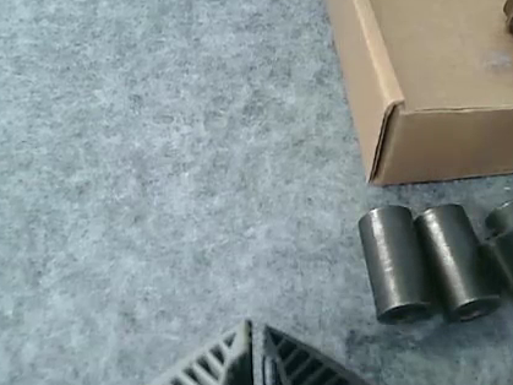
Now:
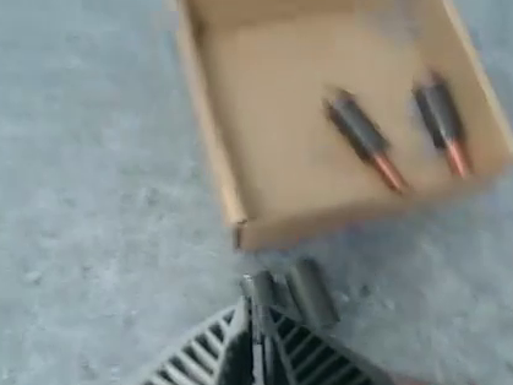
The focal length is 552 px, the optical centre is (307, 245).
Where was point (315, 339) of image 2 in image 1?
on the gripper
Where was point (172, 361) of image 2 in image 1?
on the gripper
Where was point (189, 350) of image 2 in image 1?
on the gripper
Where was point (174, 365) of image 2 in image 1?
on the gripper
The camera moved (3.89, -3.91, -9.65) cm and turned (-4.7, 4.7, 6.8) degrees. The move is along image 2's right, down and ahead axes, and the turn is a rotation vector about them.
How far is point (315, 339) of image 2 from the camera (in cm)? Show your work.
In image 1: it moves with the camera, so can't triangulate
Depth ≈ 11.7 cm
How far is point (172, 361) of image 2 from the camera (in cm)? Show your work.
In image 1: it moves with the camera, so can't triangulate
Depth ≈ 10.6 cm
